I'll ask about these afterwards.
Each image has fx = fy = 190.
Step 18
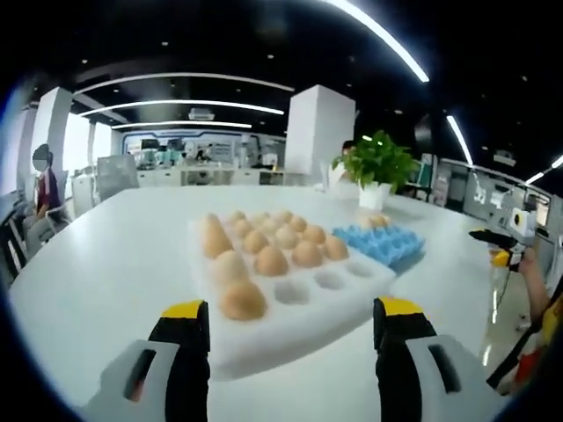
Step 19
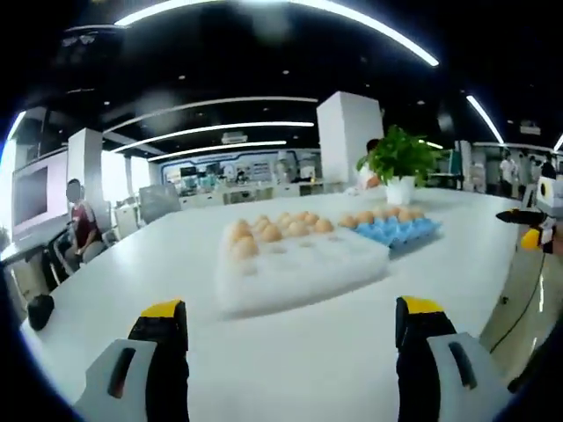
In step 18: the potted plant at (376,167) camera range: 0.694m
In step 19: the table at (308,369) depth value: 0.113m
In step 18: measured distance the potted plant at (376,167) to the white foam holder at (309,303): 0.693m
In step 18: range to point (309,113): 3.234m
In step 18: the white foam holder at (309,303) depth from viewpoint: 0.163m
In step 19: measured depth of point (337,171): 3.588m
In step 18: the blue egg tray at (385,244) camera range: 0.313m
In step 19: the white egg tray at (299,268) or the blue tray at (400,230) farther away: the blue tray
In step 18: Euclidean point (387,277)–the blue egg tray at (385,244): 0.117m
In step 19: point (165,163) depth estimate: 4.796m
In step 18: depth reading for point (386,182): 0.716m
